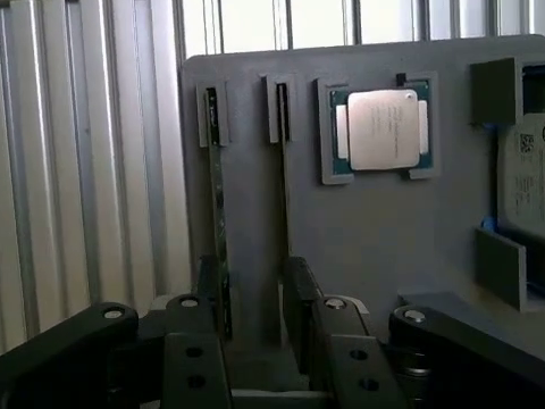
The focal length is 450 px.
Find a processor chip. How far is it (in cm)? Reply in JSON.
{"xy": [383, 118], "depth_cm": 23.6}
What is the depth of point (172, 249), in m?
0.27
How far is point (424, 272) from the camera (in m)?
0.26
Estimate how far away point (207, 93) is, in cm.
22.6
